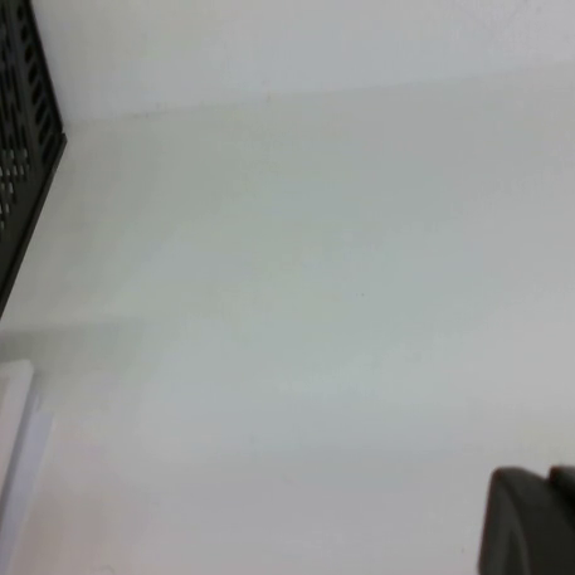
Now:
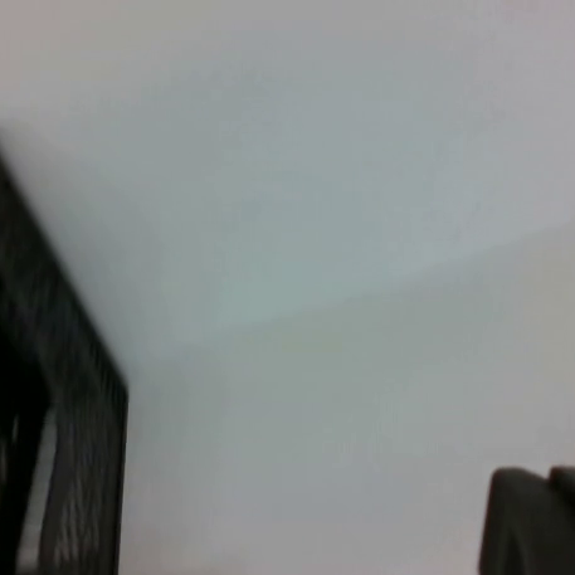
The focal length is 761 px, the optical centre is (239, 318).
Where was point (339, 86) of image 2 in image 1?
out of view
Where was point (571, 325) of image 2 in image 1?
out of view
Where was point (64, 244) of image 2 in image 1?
out of view
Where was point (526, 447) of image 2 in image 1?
[524, 248]
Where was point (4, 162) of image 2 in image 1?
out of view
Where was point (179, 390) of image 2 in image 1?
[126, 148]
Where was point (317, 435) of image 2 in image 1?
[278, 209]
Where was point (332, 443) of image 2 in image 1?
[294, 218]
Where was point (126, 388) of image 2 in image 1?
[64, 134]
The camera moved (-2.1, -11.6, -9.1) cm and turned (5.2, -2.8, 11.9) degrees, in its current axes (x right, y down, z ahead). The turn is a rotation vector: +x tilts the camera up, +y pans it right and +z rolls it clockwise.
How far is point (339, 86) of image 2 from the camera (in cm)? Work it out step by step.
Match in image 1: out of view, so can't triangulate
Depth ≈ 55.4 cm
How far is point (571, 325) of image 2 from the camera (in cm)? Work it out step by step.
Match in image 1: out of view, so can't triangulate
Depth ≈ 57.3 cm
